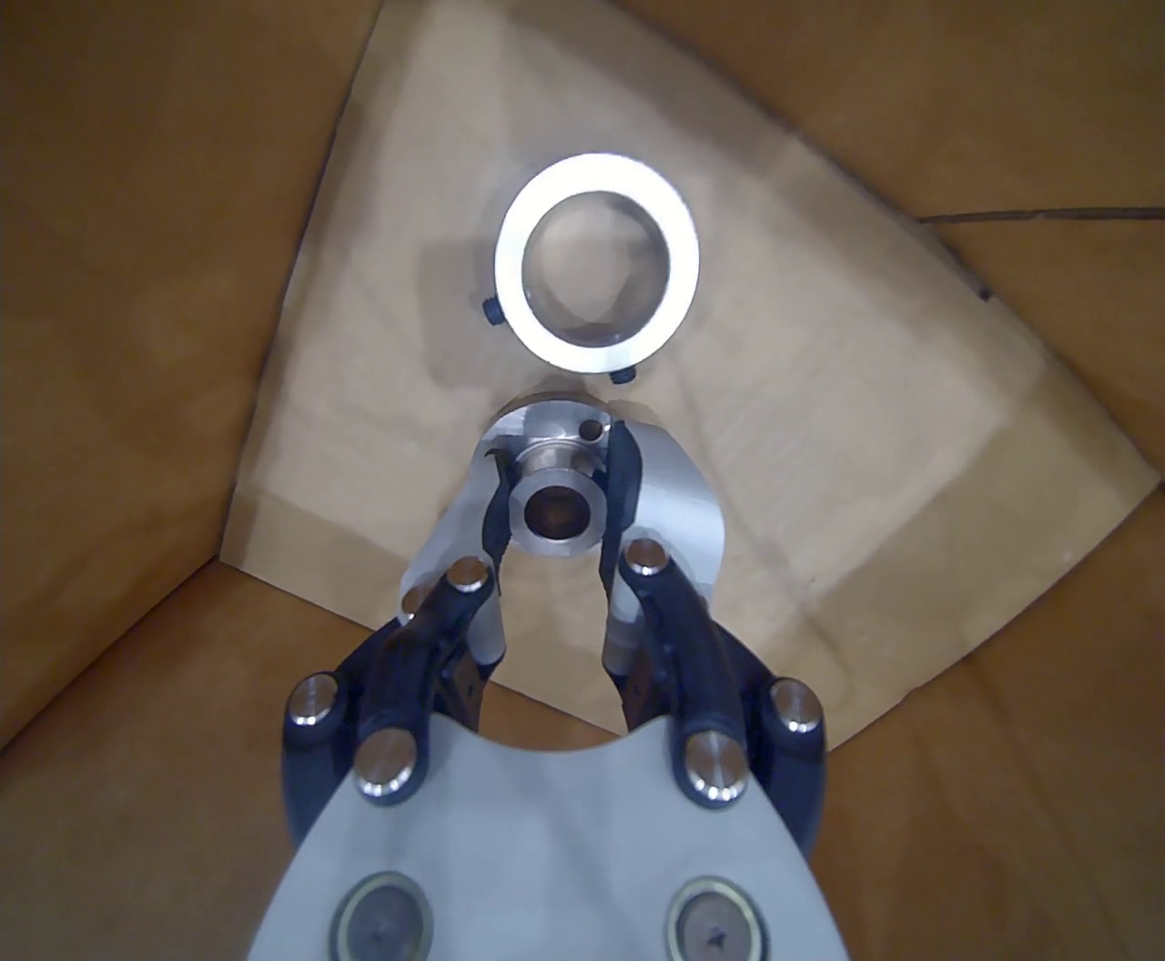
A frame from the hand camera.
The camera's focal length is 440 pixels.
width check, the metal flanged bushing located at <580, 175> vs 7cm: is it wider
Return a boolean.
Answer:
false
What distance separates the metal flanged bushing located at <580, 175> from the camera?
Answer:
3.7in
